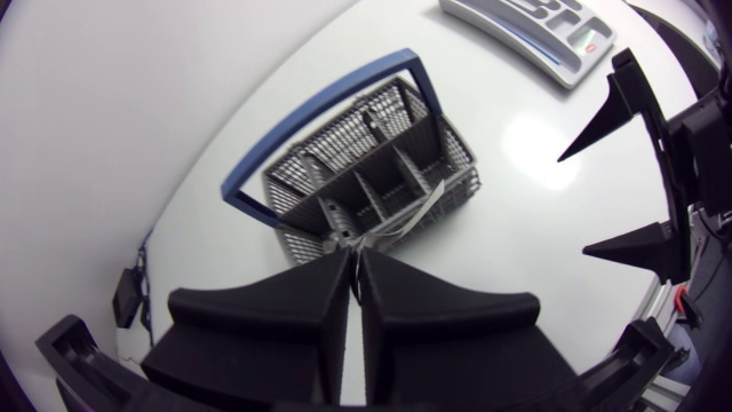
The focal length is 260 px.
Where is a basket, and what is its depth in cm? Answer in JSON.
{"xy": [351, 181], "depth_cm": 29.5}
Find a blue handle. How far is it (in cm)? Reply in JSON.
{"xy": [403, 58], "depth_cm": 17.8}
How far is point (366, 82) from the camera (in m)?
0.18
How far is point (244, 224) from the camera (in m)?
0.47
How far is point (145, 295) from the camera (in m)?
0.55
